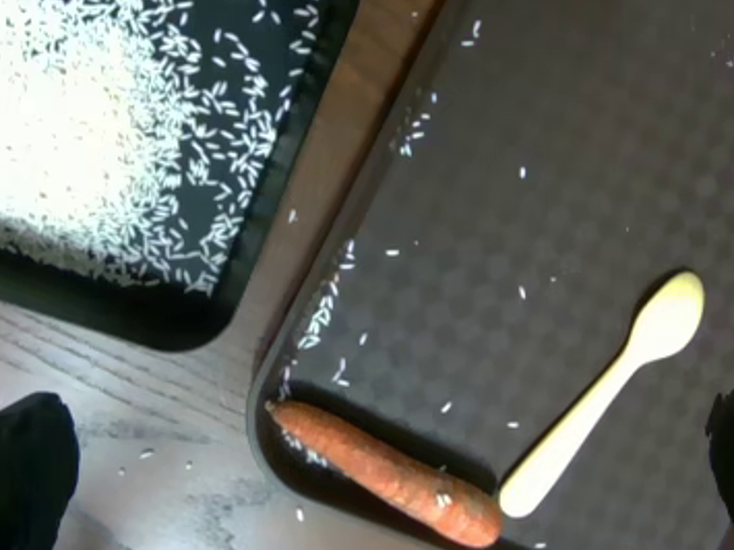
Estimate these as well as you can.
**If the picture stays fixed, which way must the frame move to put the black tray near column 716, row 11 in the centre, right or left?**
Right

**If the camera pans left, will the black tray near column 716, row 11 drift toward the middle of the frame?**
No

